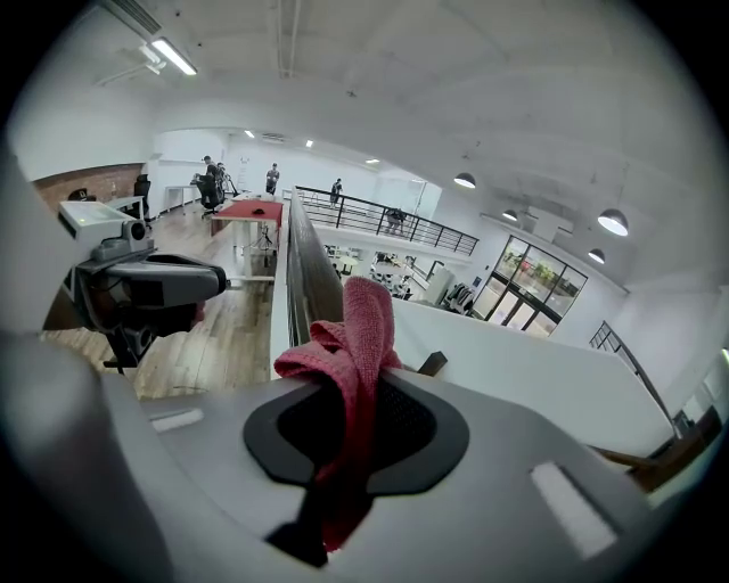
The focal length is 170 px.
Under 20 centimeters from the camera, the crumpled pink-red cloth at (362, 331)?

Yep

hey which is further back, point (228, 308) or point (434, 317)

Point (434, 317)

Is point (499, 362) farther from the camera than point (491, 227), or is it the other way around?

Point (491, 227)

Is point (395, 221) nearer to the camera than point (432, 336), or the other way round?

Point (432, 336)

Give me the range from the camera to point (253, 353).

98 centimeters

